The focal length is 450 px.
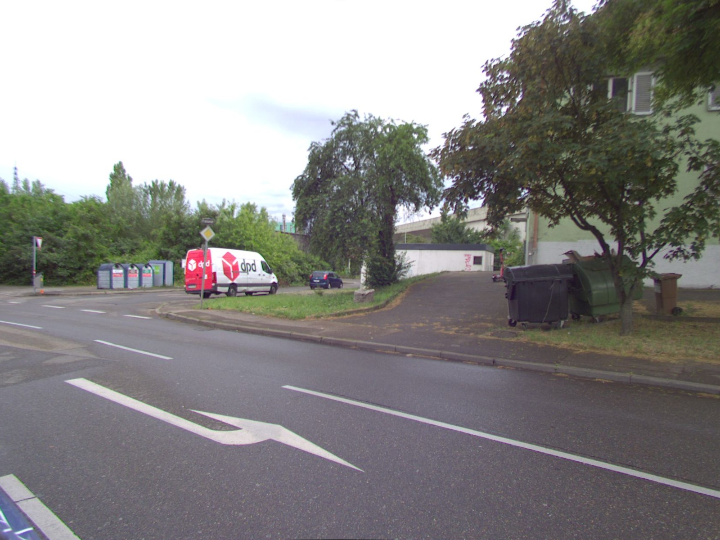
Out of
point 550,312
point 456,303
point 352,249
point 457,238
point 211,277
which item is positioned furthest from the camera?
point 457,238

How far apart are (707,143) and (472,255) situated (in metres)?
24.9

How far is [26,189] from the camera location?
4431cm

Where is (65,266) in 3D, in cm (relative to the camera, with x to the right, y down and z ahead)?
(-2289, -28, 3412)

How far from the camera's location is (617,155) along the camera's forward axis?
271 inches

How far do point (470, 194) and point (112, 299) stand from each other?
848 inches

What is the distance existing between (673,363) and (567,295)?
2.87 metres

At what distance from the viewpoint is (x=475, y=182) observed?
28.0ft

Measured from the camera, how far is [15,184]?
147 ft

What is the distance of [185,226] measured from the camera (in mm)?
36443

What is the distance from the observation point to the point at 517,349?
8.61 metres

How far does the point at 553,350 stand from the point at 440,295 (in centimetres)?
682

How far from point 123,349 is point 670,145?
32.8 feet

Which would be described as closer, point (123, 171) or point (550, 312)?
point (550, 312)

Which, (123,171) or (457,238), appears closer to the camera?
(457,238)

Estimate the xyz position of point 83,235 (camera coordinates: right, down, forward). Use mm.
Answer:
(-21319, -2568, 33790)

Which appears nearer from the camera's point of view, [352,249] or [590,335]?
[590,335]

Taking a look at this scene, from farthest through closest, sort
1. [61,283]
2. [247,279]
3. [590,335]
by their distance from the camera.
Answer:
[61,283] → [247,279] → [590,335]

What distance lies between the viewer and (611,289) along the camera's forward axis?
988cm

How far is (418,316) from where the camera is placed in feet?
41.7

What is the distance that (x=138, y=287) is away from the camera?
1185 inches

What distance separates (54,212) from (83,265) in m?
7.88

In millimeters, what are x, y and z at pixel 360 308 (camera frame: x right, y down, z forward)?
(8, 1144, 13544)
